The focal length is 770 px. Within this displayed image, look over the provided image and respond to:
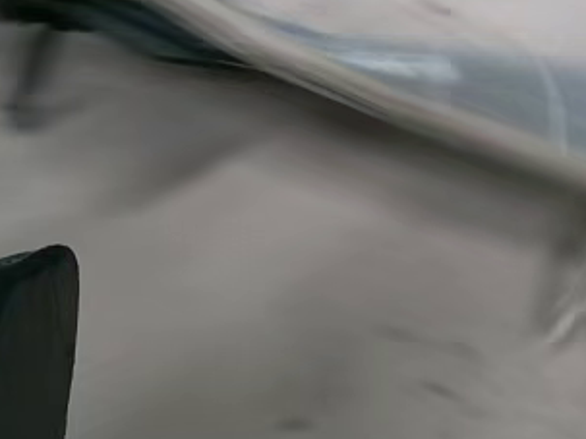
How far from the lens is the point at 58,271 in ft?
0.303

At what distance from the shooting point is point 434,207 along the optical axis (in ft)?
0.861

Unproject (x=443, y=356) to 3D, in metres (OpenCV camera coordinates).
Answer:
(0.043, 0.039, 0.222)

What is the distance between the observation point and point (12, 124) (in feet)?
0.900

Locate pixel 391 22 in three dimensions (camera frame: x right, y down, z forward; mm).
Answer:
(45, -92, 353)

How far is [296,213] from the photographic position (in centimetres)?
25.7

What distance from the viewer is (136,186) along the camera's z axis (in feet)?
0.851

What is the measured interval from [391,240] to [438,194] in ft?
0.093

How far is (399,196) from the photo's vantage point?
0.265m

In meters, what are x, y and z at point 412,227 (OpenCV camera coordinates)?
(0.040, 0.002, 0.256)

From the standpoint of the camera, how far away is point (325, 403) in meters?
0.206

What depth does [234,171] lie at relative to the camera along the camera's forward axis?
26.8 centimetres

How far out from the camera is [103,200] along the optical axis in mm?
254
